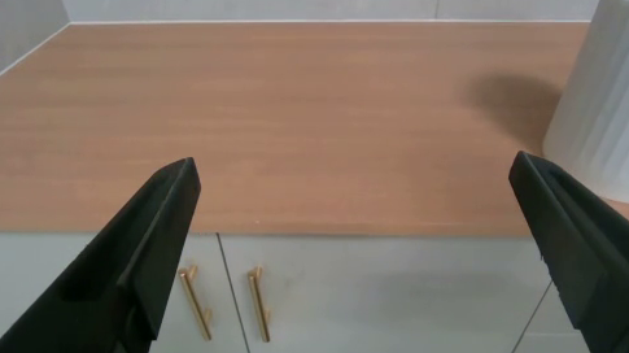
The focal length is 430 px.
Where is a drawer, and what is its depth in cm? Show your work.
Pixel: (402, 312)
Opposite edges: (243, 320), (527, 320)
Size in pixels = 527 − 243 = 284 px
True size ≈ 39.7 cm
Depth = focal length × true size ÷ size in pixels = 430 × 39.7 ÷ 284 = 60.1 cm
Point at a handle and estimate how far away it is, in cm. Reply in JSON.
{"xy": [201, 317], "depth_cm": 55.6}
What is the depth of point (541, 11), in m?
0.88
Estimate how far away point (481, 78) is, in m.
0.69
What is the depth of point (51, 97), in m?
0.66
